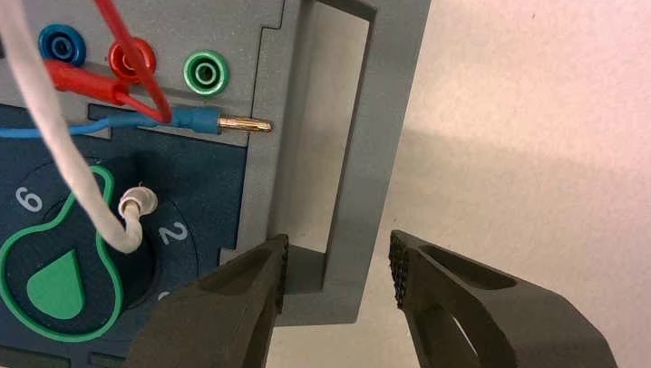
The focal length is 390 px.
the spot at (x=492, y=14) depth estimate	17.8 cm
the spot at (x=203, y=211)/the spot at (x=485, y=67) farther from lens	the spot at (x=485, y=67)
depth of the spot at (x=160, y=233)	13.0 cm
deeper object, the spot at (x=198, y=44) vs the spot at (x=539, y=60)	the spot at (x=539, y=60)
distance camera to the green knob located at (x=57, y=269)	12.1 cm
